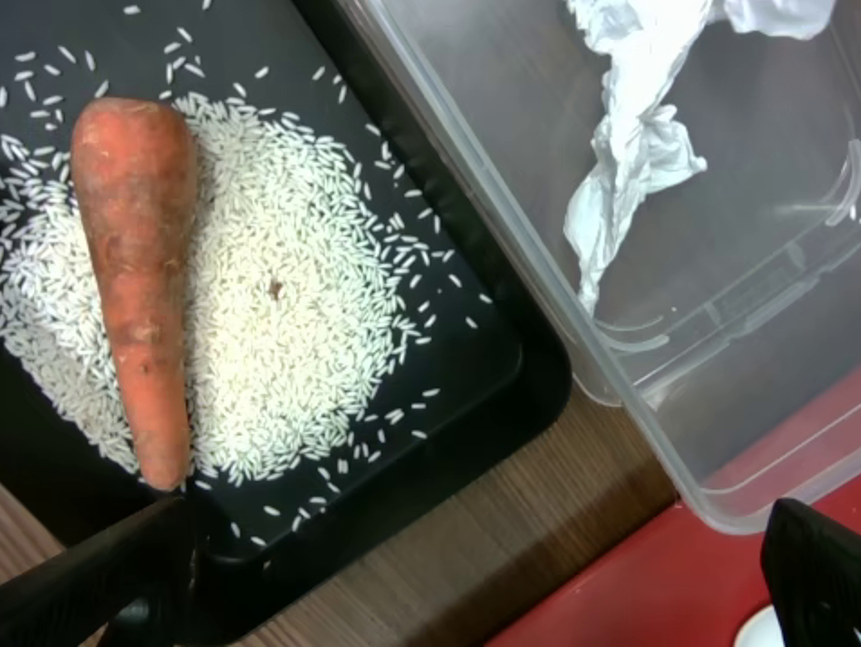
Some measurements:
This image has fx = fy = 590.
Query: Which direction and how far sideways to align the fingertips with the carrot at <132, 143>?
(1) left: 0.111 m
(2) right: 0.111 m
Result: 1
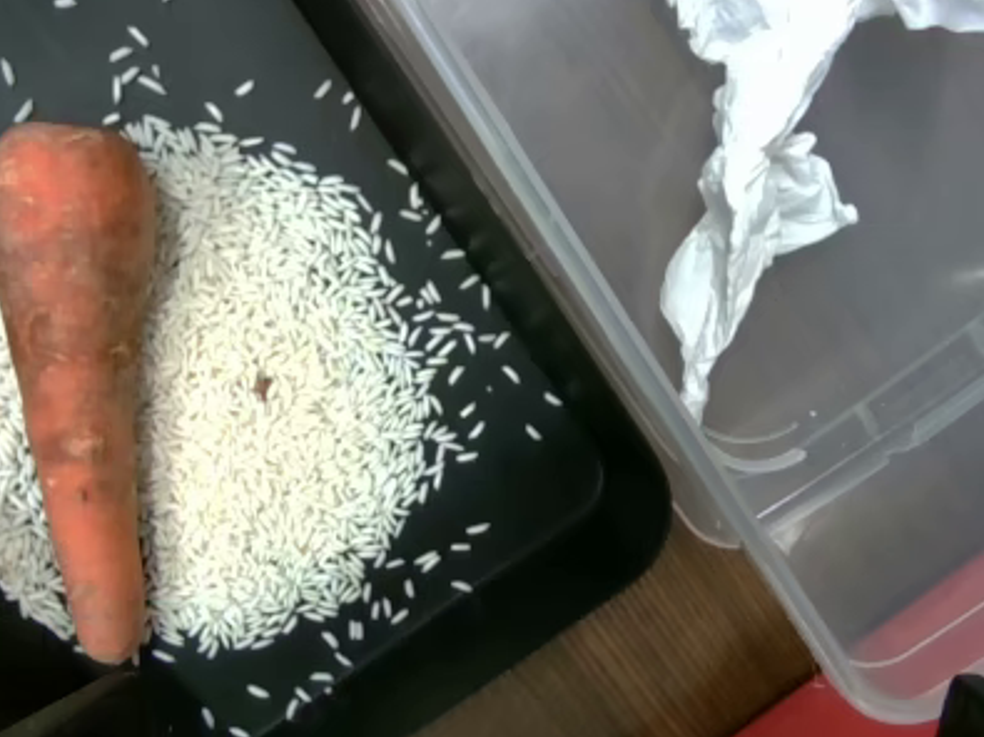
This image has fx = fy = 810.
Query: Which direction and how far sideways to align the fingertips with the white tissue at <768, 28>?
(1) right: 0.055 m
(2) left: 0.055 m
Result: 1
